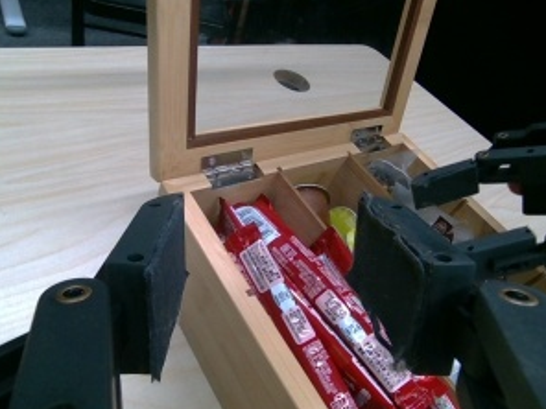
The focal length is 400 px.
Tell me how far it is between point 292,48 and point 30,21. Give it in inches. 65.7
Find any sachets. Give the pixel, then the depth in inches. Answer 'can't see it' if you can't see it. 308,308, 8.0 inches
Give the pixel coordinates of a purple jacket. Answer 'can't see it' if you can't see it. can't see it
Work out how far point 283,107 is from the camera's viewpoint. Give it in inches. 10.6
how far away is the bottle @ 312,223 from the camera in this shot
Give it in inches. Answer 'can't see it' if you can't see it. can't see it
